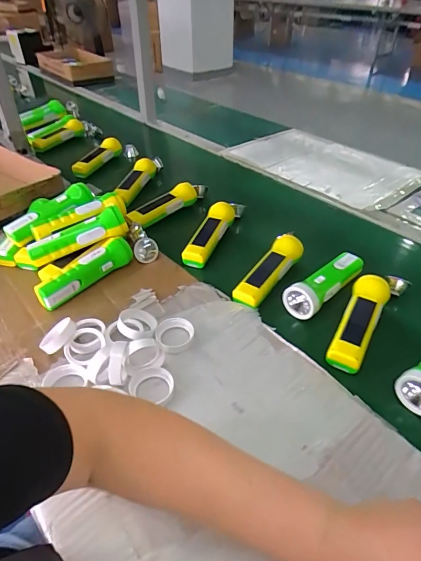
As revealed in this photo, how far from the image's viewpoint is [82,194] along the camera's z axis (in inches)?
24.22

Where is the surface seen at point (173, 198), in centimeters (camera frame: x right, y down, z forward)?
(-7.0, -15.6, 71.4)

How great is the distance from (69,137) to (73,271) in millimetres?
469

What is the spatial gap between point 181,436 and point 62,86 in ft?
3.037

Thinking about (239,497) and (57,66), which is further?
(57,66)

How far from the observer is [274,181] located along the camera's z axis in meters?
0.796

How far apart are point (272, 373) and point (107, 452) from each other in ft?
0.784

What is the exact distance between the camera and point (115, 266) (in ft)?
1.985

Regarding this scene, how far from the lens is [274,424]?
1.390 feet

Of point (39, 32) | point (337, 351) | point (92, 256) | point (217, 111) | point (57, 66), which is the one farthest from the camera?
point (217, 111)

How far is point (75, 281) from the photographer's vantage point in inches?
21.86

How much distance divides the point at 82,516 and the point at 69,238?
0.374 meters

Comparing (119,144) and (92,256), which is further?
(119,144)

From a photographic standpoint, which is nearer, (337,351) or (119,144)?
(337,351)

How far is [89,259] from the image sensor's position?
1.876 feet

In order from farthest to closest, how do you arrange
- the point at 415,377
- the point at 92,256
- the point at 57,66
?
the point at 57,66 > the point at 92,256 > the point at 415,377

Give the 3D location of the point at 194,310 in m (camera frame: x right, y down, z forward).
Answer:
(-0.024, 0.044, 0.554)

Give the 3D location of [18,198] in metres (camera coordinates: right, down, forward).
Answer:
(-0.317, -0.135, 0.618)

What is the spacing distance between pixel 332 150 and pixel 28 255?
683 mm

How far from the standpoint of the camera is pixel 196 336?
511 mm

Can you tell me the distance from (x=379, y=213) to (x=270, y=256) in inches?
10.03

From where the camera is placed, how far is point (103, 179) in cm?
88.8

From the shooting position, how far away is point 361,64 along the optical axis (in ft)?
7.222
